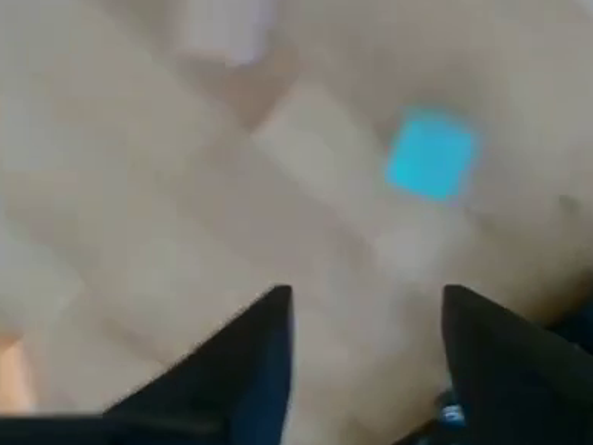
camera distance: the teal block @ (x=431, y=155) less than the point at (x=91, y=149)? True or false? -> true
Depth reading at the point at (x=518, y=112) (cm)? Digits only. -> 21.6
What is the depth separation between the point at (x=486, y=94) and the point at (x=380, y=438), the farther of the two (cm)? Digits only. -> 9.9
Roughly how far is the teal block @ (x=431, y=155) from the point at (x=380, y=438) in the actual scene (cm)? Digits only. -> 19.2
